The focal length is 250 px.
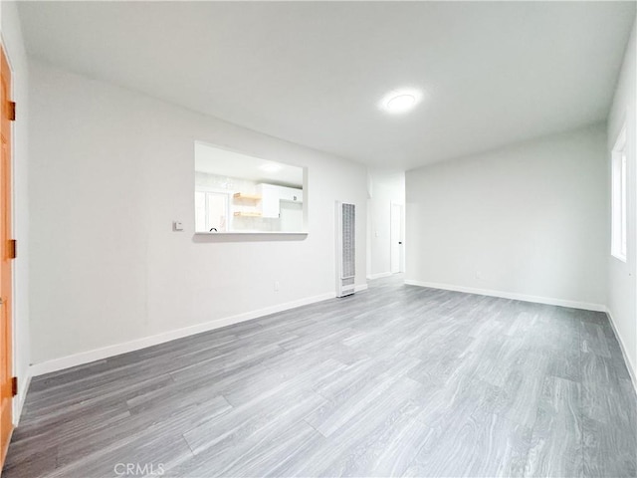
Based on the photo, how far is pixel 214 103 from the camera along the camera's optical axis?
262 cm

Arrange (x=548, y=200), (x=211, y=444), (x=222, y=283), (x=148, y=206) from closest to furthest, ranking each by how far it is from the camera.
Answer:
(x=211, y=444) → (x=148, y=206) → (x=222, y=283) → (x=548, y=200)

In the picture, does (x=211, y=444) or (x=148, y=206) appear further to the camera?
(x=148, y=206)

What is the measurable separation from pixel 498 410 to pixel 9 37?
11.8ft

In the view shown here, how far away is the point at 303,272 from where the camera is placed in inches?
153

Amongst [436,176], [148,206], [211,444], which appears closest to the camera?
[211,444]

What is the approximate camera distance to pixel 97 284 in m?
2.20

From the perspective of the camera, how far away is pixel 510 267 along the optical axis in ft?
13.6

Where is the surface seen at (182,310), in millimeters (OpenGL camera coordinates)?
(-1433, -751, -2660)

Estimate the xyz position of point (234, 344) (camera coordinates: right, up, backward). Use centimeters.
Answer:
(-83, -103, -248)

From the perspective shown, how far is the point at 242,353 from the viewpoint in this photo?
2289 mm

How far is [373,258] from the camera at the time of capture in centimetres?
645

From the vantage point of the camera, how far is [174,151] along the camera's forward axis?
2.63 metres

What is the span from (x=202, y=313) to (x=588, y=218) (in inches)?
204

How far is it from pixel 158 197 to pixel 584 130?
546 centimetres

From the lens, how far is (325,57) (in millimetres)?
1976

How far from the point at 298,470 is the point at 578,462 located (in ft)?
4.25

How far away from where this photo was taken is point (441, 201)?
4988 millimetres

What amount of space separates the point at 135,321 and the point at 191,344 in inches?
21.6

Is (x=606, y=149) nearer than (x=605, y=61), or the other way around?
(x=605, y=61)

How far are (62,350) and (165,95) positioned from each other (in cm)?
241

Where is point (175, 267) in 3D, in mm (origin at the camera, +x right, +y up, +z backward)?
(-1487, -295, -2625)

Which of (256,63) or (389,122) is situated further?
(389,122)
